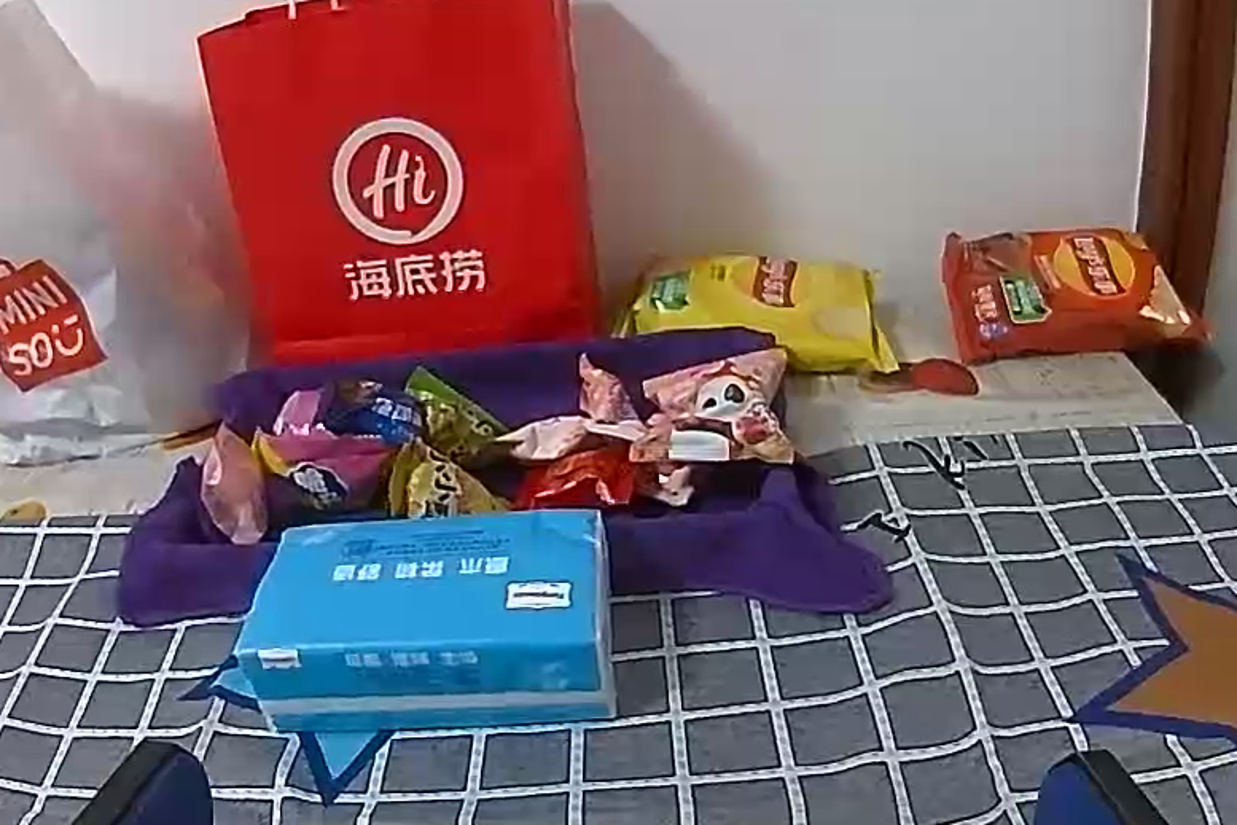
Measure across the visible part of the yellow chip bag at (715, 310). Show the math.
True size ~ 17.2 cm
Edges: (628, 303), (878, 323)
Size in the image = sqrt((878 - 628)**2 + (323 - 303)**2) = 251 px
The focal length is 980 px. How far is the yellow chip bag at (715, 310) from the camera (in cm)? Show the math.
Distance = focal length * true size / size in the image = 980 * 17.2 / 251 = 67.2 cm
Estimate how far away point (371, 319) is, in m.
0.642
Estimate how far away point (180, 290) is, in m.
0.611
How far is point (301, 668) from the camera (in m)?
0.392
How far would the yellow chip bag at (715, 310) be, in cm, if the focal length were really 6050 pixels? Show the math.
Distance = focal length * true size / size in the image = 6050 * 17.2 / 251 = 414.6 cm
